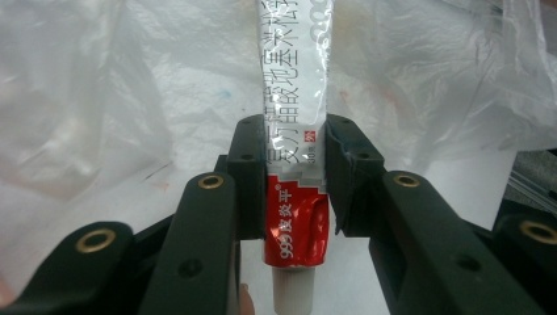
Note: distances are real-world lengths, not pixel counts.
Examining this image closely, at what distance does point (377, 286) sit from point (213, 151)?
0.462 feet

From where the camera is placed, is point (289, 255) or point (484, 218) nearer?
point (289, 255)

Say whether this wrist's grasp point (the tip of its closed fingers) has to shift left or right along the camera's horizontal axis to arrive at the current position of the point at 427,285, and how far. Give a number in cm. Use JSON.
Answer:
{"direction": "right", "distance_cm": 2.3}

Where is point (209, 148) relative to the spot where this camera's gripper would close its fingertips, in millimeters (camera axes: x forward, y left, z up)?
(101, 55, 2)

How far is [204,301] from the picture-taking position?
0.151 ft

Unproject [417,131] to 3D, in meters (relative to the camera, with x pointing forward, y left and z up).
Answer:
(0.245, -0.119, 0.023)

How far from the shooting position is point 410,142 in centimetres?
23.8

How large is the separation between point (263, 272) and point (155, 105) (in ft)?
0.485

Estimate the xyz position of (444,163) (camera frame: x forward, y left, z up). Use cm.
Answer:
(23.2, -13.6, -0.4)

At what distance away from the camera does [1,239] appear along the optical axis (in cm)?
15.8

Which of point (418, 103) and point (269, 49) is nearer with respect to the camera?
point (269, 49)

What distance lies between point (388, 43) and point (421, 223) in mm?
295

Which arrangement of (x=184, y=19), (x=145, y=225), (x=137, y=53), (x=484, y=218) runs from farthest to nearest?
(x=184, y=19)
(x=137, y=53)
(x=484, y=218)
(x=145, y=225)

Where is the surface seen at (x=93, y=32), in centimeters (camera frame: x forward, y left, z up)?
(25.1, 16.4, 11.2)

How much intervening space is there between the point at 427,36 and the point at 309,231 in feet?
1.035

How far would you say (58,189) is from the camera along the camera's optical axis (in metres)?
0.176

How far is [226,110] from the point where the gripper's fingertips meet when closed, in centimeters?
13.3

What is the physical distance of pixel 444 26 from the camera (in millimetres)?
321

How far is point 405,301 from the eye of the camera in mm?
62

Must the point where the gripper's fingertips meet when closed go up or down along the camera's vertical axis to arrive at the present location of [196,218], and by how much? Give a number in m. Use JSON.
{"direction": "down", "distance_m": 0.018}

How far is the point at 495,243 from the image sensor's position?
6.6cm

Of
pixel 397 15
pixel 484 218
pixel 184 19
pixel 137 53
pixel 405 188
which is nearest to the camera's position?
pixel 405 188

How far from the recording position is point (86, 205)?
174 mm

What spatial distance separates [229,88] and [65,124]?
12.2 cm

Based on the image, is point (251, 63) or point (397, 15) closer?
point (251, 63)

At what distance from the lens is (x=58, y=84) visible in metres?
0.218

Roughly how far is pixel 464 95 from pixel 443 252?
0.274 m
